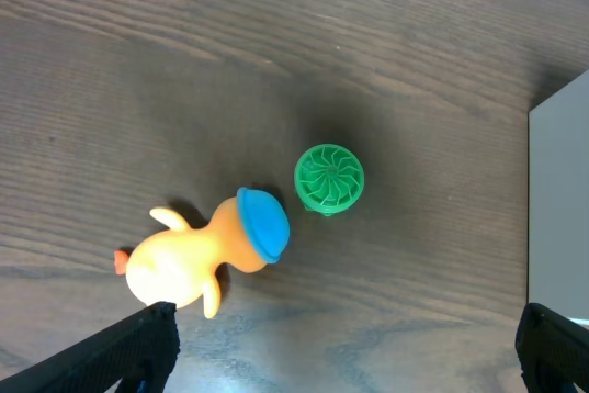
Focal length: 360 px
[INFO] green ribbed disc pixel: column 330, row 179
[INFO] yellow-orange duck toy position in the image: column 203, row 261
